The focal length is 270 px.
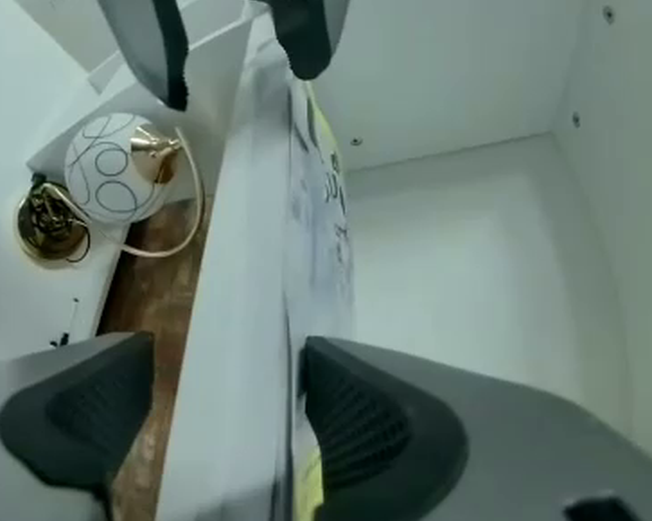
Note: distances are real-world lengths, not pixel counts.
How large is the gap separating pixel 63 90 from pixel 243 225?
65.2 cm

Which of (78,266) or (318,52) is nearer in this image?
(318,52)

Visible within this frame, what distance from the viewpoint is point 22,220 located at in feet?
0.856

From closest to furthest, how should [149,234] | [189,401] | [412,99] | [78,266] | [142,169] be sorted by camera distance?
[189,401], [142,169], [412,99], [78,266], [149,234]

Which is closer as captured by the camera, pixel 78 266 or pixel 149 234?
pixel 78 266

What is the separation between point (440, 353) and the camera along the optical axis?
11.01 inches

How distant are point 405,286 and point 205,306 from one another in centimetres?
26.2

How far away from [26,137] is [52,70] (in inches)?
7.16

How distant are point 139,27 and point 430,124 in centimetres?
32.2

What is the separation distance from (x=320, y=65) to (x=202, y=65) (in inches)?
7.68

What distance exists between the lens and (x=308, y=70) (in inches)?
3.52

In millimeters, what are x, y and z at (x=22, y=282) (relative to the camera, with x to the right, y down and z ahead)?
(-507, 71, 283)

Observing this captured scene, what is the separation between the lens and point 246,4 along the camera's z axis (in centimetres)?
18.0

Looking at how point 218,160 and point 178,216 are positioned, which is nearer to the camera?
point 218,160

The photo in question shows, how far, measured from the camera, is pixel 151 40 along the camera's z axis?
0.047 metres

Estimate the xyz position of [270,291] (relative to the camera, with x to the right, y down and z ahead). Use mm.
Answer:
(-17, 10, 85)

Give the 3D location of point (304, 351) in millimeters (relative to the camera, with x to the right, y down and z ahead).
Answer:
(-7, 32, 96)

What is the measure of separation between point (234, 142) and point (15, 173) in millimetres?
521

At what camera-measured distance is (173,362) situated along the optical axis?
40.1 centimetres

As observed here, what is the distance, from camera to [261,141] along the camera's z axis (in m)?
0.103

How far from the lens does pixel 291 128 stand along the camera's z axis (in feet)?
0.354

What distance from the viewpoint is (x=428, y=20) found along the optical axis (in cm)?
18.4

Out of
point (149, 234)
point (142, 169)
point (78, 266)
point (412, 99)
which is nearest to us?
point (142, 169)
